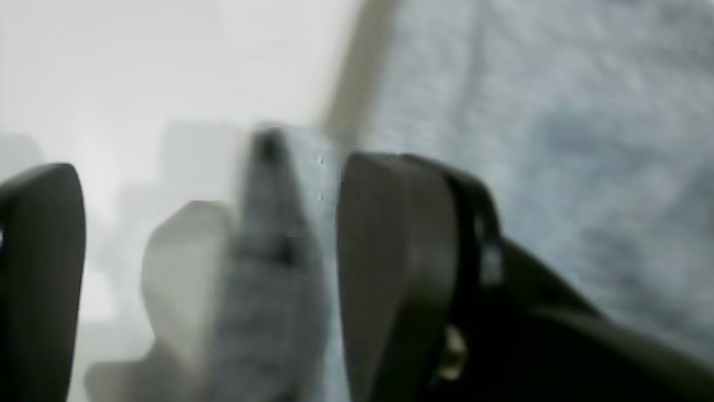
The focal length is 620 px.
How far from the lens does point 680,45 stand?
0.238m

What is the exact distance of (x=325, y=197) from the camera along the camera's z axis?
17.5 cm

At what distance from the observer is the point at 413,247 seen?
0.083 m

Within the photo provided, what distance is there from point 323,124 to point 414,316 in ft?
0.356

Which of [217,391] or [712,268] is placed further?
[712,268]

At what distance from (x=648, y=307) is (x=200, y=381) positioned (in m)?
0.143

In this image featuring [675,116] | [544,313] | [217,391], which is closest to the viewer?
[544,313]

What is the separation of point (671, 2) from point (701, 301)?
0.098 meters

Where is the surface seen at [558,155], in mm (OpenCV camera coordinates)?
(62, -14, 217)

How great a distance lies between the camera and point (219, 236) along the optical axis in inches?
6.60

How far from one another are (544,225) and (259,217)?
0.093 m

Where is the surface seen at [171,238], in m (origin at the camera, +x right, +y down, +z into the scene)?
(-0.050, 0.010, 0.162)

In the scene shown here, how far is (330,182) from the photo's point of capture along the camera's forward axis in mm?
177

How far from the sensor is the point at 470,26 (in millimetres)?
205

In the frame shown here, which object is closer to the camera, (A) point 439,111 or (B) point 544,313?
(B) point 544,313

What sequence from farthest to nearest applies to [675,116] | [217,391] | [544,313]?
[675,116]
[217,391]
[544,313]

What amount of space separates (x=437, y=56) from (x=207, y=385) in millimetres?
118

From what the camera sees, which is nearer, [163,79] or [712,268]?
[163,79]

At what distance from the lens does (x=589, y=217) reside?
0.717 feet

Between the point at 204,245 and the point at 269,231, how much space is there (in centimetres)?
1.9

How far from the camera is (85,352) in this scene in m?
0.151

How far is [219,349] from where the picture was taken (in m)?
0.164

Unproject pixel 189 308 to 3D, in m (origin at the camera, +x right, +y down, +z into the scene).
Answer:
(-0.045, 0.029, 0.163)
